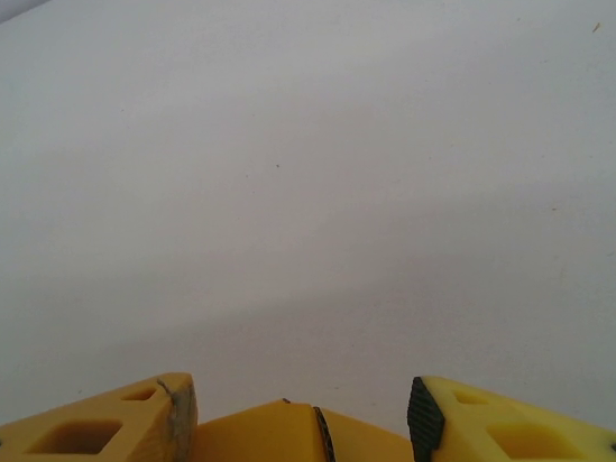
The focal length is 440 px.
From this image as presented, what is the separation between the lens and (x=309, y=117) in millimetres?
268

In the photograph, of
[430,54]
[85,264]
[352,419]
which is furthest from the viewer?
[85,264]

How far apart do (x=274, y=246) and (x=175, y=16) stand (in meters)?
0.266

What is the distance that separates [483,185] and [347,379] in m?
0.108

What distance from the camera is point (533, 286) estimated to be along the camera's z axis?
178 mm

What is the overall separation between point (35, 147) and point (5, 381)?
0.691ft

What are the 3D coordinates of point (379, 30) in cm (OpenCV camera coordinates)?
(4.5, -12.6, 27.6)

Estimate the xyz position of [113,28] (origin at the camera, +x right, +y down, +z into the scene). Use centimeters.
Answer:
(-18.9, -19.7, 42.3)

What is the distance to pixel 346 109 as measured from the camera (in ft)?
0.850

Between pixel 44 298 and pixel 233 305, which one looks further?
pixel 44 298

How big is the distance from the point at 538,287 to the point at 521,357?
0.096 feet

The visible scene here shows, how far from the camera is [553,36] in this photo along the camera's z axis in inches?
8.84

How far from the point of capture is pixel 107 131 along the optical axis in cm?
35.0

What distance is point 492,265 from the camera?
0.616 ft

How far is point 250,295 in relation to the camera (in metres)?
0.229

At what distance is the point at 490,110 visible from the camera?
0.220 m

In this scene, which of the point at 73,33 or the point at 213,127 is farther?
the point at 73,33

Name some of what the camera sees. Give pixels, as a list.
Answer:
- paper box [278, 456]
